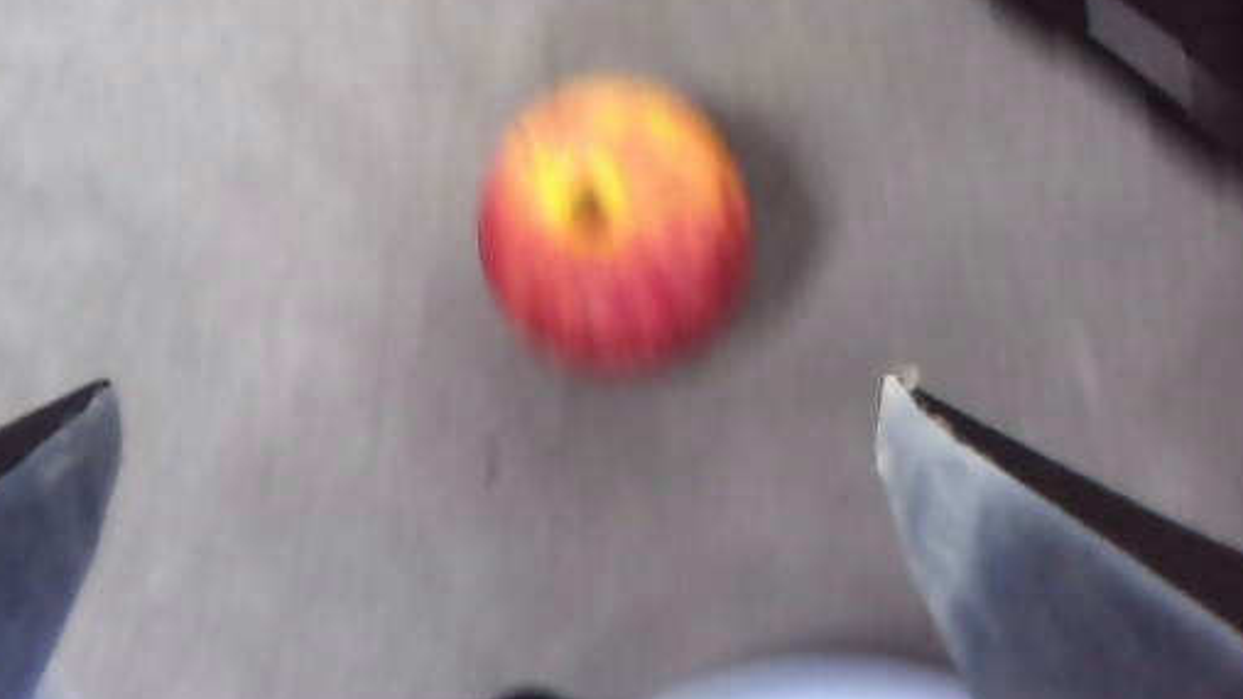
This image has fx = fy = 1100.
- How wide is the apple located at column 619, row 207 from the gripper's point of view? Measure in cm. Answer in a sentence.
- The physical width of the apple located at column 619, row 207 comes out to 7.1 centimetres.
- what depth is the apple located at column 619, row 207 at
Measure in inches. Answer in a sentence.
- Along the camera's viewing axis, the apple located at column 619, row 207 is 10.8 inches out.
